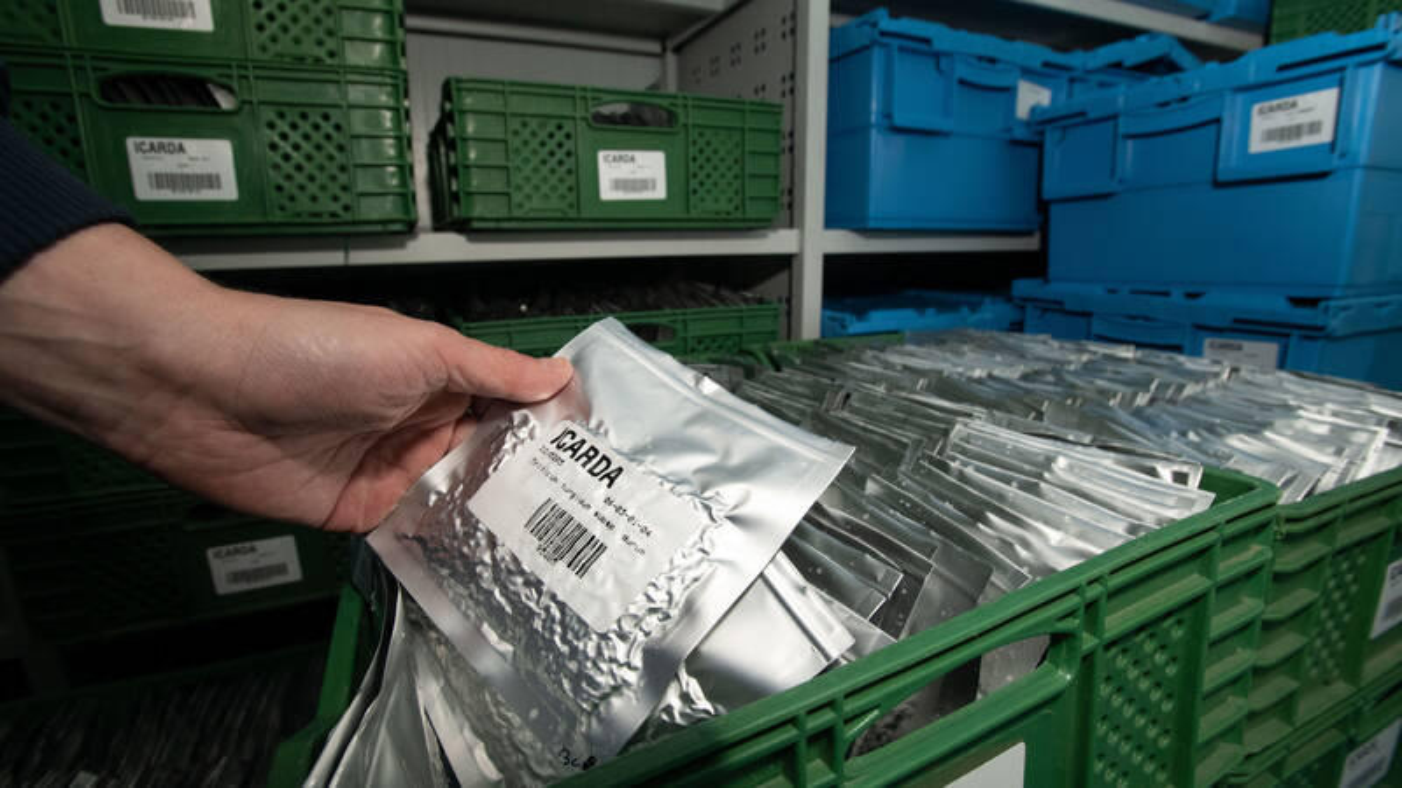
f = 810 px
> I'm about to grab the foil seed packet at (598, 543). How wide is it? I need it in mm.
Around 110 millimetres
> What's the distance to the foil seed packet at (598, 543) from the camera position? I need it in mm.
Around 287 millimetres
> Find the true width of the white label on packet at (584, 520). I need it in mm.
Around 70 millimetres
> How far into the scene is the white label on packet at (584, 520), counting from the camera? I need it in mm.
Around 294 millimetres
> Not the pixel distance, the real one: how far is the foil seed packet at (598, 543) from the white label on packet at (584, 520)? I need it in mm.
Around 11 millimetres
